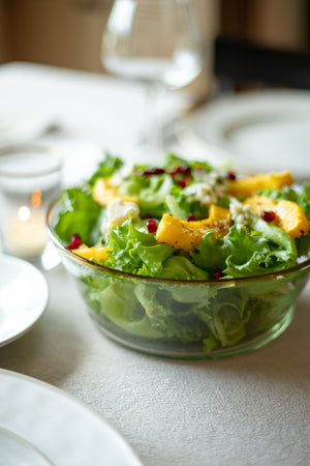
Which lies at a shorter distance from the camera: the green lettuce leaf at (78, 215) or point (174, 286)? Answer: Point (174, 286).
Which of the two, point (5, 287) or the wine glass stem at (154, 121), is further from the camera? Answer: The wine glass stem at (154, 121).
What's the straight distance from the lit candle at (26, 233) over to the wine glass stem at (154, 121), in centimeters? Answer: Approximately 32.5 centimeters.
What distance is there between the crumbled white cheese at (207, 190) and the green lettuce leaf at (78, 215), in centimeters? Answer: Approximately 11.6 centimeters.
